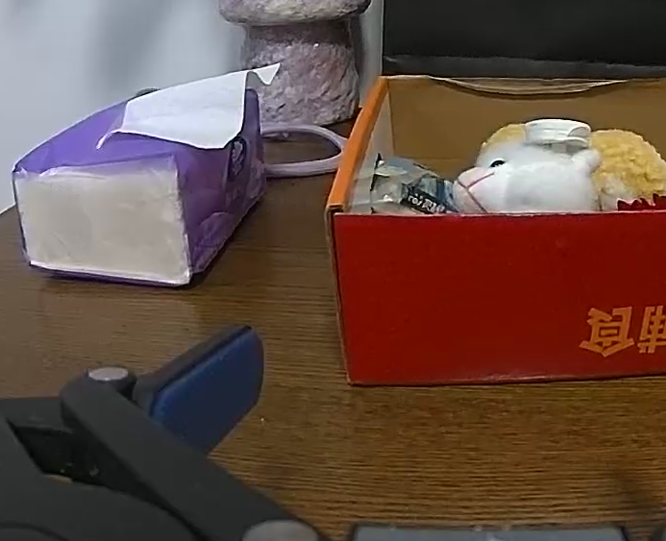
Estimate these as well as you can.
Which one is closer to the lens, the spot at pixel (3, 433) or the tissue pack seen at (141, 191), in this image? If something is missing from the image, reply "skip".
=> The spot at pixel (3, 433)
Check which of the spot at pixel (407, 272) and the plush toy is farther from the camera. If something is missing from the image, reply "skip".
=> The plush toy
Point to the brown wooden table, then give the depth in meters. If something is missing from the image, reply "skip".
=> (266, 277), 0.361m
